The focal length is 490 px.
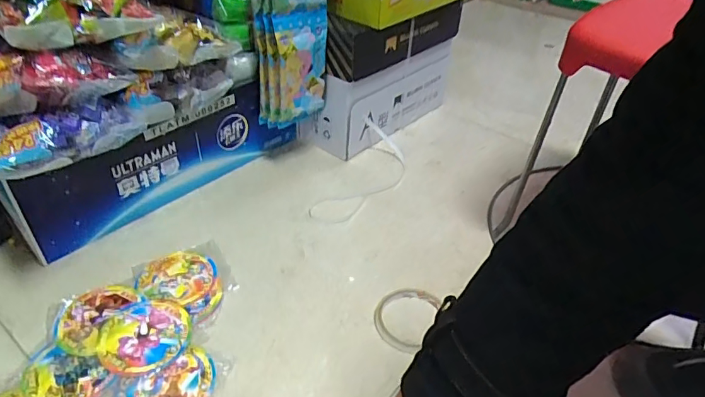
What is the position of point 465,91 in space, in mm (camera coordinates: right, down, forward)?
(251, -239, 1084)

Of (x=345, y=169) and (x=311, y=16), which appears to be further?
(x=345, y=169)

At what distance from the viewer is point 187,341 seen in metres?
0.537

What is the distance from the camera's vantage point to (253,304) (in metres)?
0.590

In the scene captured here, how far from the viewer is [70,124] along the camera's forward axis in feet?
1.756

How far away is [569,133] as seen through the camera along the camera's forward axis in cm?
83.1

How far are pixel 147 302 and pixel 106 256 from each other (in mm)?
119

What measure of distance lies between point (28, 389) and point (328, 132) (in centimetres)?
54.8

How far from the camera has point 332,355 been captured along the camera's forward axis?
0.536 metres

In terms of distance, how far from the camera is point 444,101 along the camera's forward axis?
101.6 cm

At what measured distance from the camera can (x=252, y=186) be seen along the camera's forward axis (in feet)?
2.577

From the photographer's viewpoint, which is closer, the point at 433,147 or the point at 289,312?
the point at 289,312

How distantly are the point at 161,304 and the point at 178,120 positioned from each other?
257 millimetres

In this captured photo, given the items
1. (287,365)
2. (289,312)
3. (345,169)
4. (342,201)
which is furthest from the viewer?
(345,169)

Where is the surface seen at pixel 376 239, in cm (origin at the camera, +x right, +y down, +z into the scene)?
(3.5, 5.9, 69.2)

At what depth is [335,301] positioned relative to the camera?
599 mm

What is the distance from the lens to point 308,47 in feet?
2.344

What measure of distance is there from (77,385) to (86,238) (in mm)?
224

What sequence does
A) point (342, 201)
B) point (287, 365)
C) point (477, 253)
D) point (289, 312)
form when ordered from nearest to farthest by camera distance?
point (287, 365)
point (289, 312)
point (477, 253)
point (342, 201)

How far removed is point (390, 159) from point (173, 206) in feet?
1.221

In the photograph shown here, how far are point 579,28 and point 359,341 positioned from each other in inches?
17.20

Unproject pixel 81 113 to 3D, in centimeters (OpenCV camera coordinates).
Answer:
(-30.8, -9.7, 55.1)

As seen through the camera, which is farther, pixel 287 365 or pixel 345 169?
pixel 345 169
